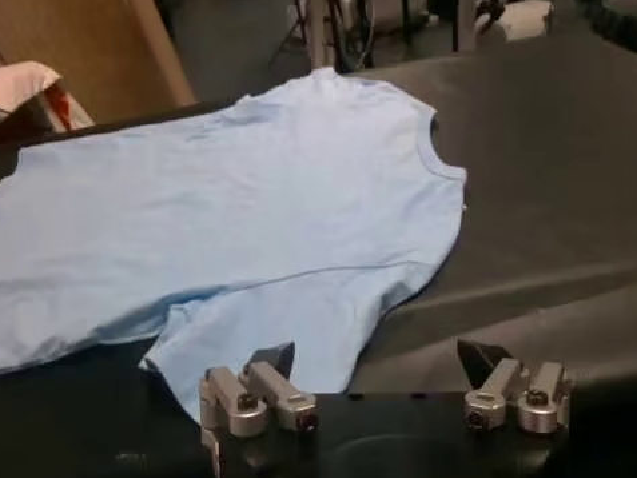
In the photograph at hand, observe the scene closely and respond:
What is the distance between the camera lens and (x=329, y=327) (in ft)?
1.084

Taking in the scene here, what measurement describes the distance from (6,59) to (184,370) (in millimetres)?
2222

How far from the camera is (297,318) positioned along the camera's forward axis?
346 mm

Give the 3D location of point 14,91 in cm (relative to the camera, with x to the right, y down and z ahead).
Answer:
(-77.8, -37.8, 120.0)

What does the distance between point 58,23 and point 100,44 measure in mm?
167

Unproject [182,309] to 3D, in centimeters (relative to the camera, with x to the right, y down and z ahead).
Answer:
(-11.3, 5.9, 38.0)

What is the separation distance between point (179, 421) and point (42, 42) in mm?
2221

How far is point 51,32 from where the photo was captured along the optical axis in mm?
1987

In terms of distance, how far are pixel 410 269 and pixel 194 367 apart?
18.3 cm

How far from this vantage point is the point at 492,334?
306mm

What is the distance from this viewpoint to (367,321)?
1.066 ft

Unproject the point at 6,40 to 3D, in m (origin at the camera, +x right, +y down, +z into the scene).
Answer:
(-1.283, -0.817, 1.938)

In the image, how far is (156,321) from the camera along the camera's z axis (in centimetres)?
38.6

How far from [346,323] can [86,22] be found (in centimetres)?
223.0

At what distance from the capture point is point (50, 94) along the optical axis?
1.377 m

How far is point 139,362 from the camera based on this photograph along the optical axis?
13.82 inches

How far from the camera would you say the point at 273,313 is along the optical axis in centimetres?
35.7

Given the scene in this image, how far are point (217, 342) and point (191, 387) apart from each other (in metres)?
0.039

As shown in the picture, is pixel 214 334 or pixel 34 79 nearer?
pixel 214 334

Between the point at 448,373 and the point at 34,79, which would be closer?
the point at 448,373
